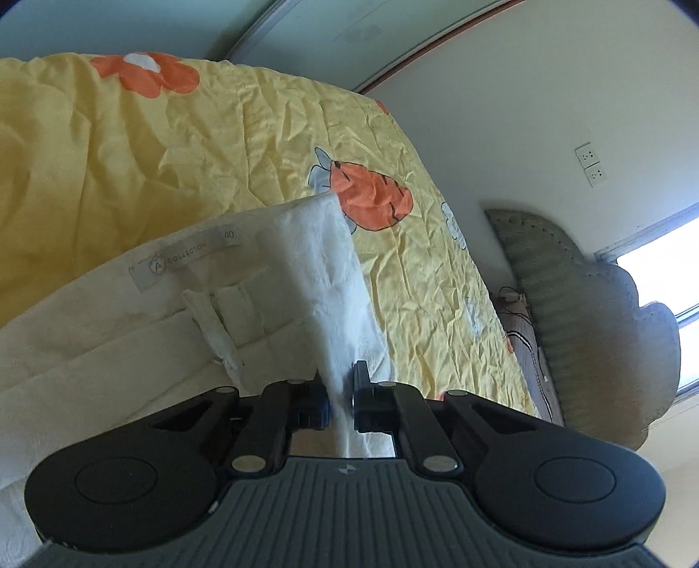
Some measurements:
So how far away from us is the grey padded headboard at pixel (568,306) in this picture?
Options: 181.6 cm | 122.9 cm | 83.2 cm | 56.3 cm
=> 122.9 cm
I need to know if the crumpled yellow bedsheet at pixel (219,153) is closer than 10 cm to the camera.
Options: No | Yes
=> No
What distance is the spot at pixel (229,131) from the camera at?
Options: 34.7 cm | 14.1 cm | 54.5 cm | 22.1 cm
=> 22.1 cm
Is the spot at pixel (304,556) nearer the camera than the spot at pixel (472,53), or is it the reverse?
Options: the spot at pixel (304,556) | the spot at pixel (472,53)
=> the spot at pixel (304,556)
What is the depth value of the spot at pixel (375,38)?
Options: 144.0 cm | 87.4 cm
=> 87.4 cm
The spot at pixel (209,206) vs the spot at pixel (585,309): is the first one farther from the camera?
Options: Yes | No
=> No
